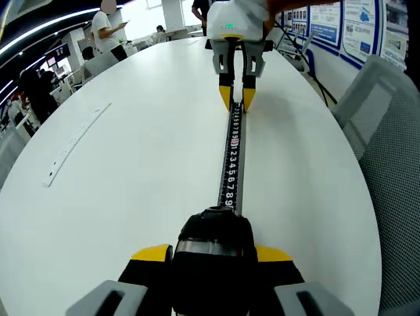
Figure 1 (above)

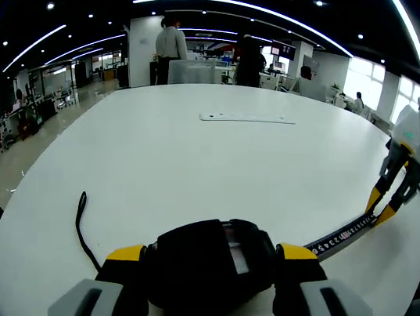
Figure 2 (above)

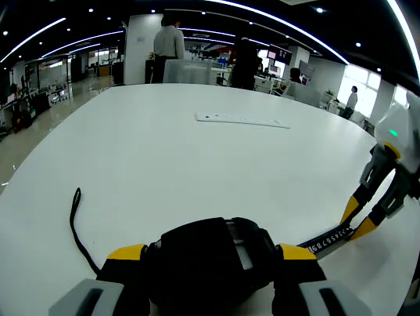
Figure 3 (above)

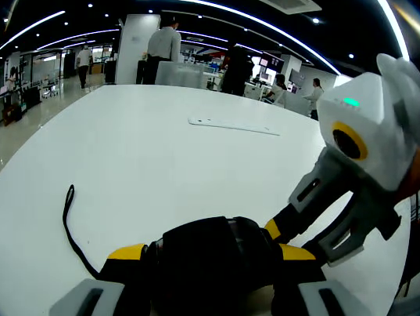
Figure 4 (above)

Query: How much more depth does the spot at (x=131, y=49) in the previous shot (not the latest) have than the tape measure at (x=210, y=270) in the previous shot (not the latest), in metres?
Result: 3.831 m
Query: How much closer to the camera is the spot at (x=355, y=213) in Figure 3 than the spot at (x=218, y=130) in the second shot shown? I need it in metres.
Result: 0.207 m
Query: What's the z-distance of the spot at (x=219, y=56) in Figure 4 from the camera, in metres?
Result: 5.352 m
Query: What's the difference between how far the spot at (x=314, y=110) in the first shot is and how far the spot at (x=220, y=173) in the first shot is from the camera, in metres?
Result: 0.084 m
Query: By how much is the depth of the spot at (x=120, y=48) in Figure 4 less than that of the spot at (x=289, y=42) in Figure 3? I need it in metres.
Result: 1.162 m
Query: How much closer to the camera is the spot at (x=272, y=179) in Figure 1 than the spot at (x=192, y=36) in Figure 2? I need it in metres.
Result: 5.040 m
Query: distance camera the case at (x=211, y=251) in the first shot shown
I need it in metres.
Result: 0.071 m
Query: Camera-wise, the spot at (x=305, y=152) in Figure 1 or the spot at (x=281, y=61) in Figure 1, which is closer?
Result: the spot at (x=305, y=152) in Figure 1
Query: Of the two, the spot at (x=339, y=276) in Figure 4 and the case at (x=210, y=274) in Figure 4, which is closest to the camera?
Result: the case at (x=210, y=274) in Figure 4
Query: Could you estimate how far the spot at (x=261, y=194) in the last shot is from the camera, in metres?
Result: 0.236 m
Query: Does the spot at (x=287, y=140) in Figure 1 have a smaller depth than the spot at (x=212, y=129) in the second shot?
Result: yes
